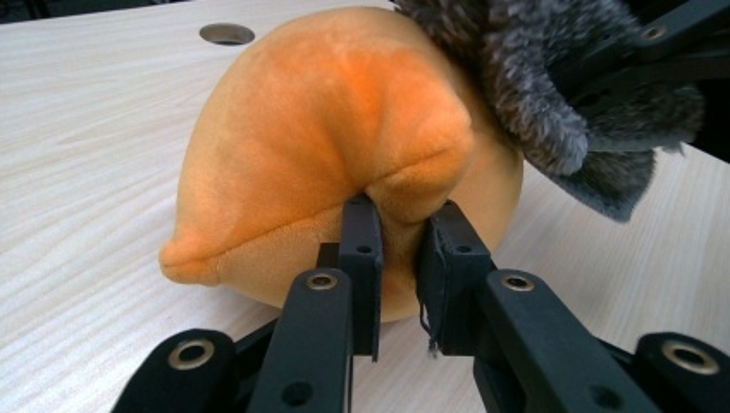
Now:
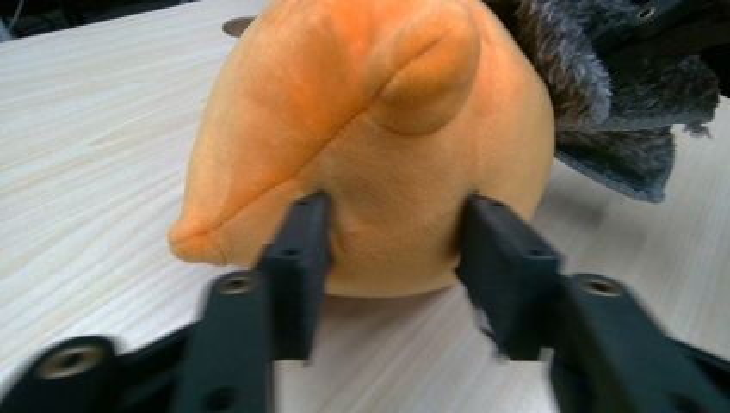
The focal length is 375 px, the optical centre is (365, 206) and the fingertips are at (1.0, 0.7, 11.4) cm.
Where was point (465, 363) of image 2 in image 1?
[423, 369]
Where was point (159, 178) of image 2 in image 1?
[131, 181]
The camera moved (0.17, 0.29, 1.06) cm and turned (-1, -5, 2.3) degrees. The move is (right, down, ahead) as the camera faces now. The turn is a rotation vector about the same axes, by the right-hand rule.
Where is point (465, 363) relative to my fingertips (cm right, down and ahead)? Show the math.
Match in image 1: (423, 369)
Lens distortion: small
Corrected for the turn = (423, 369) rotated by (1, 5, -2.3) degrees = (463, 361)
Disparity in x = 463 - 465 = -2 px, too small to triangulate
Depth ≈ 15.1 cm
Right of the camera = (x - centre x) × depth / focal length = (465 - 365) × 15.1 / 375 = 4.0 cm
Down from the camera = (y - centre y) × depth / focal length = (363 - 206) × 15.1 / 375 = 6.3 cm
Offset = (right, down, depth) - fingertips = (4.0, 6.3, 15.1) - (1.0, 0.7, 11.4) = (3.0, 5.6, 3.7) cm
Between the fingers? no
